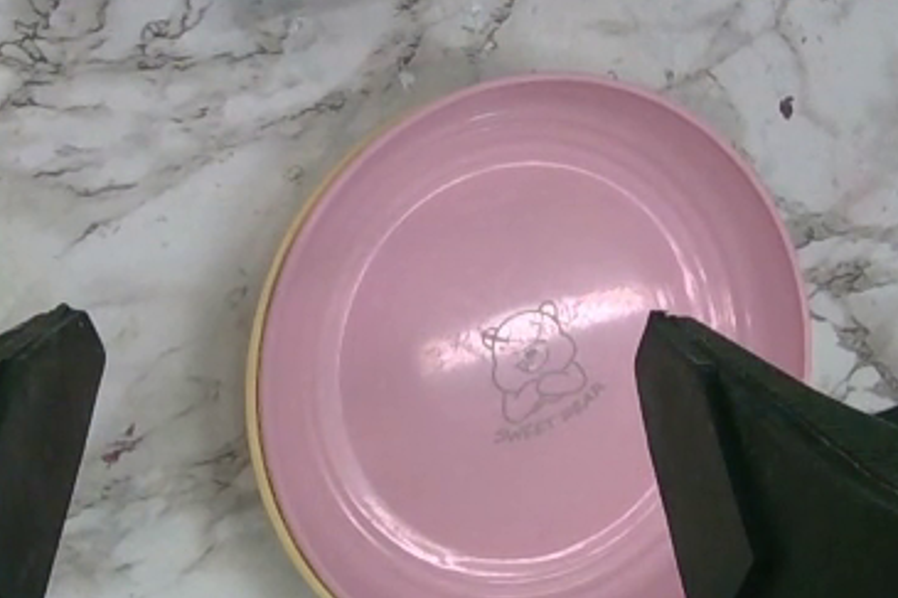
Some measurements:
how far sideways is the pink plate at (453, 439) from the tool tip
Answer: 2.2 cm to the right
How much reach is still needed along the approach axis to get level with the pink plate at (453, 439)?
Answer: 7.2 cm
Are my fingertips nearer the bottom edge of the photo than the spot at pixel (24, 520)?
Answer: no
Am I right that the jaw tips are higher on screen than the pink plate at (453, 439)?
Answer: yes
